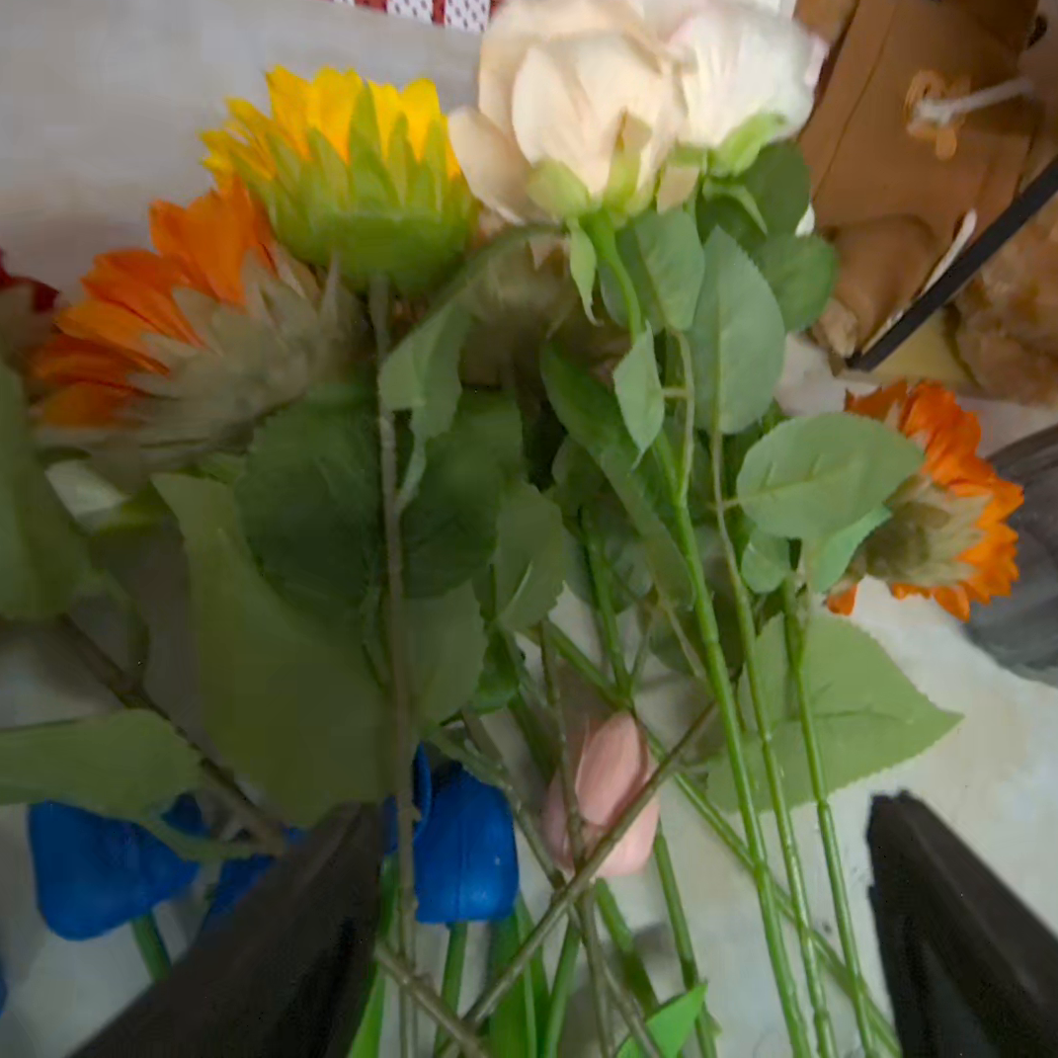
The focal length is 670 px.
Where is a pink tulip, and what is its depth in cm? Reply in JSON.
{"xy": [605, 790], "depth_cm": 19.9}
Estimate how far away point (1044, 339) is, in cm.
33.7
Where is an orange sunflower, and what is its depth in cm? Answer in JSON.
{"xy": [178, 314], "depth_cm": 16.8}
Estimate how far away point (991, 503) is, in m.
0.24
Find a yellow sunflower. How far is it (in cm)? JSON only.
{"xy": [352, 159], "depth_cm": 18.5}
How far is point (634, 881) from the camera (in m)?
0.22
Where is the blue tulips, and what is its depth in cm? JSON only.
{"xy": [467, 849], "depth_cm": 18.4}
